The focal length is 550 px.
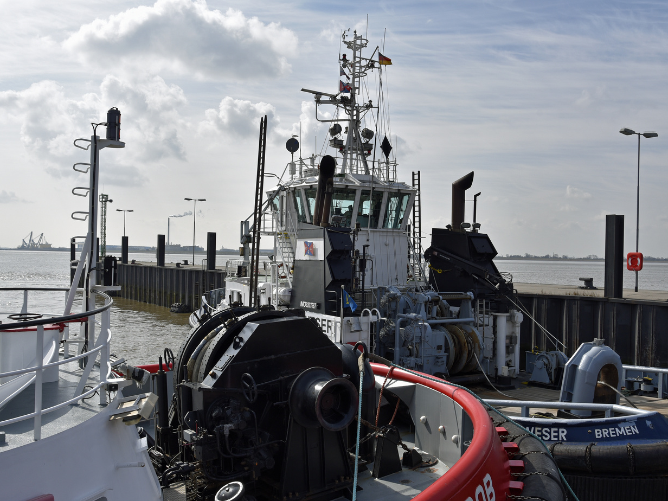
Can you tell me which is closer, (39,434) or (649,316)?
(39,434)

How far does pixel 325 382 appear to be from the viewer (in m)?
4.84

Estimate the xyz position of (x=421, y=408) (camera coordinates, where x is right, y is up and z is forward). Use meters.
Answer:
(1.12, -2.03, 7.05)

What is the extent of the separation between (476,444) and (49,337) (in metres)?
4.46

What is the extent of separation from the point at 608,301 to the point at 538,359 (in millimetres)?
5201

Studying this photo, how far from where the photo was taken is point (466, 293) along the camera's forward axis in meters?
14.5

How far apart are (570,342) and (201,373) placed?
680 inches

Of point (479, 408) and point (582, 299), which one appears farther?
point (582, 299)

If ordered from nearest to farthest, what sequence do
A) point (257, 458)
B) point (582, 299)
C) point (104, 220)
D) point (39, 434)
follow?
point (39, 434), point (257, 458), point (582, 299), point (104, 220)

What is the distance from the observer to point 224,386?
4.70m

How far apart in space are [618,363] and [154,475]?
755cm

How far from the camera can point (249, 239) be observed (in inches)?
620

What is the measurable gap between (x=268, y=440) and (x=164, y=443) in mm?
1600

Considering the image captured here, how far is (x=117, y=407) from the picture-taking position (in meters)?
3.74

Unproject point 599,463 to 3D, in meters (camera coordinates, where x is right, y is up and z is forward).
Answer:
(3.30, -2.65, 6.74)

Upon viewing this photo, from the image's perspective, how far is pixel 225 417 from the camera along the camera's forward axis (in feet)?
15.2

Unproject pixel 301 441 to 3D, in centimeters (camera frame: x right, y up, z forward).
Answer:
(-29, -172, 494)

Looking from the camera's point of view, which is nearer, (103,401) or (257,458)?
(103,401)

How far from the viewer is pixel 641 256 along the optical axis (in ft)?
73.0

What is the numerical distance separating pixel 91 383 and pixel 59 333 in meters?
1.22

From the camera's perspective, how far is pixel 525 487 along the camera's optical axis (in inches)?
210

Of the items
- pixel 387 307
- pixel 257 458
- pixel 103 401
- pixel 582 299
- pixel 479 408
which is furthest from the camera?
pixel 582 299

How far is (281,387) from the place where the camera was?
4.96 metres
